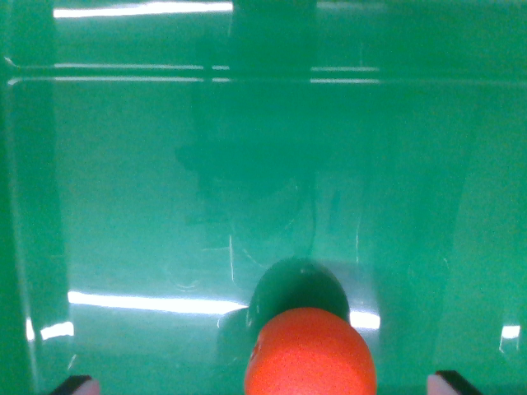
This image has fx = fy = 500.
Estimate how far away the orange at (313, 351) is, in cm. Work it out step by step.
True span ≈ 6.4 cm
Edge pixels: (253, 351), (369, 351)
Span in pixels = 369 − 253 = 116 px
Distance = focal length × true span / span in pixels = 500 × 6.4 / 116 = 27.6 cm
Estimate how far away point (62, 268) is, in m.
0.30
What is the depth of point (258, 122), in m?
0.28
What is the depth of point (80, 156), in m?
0.29
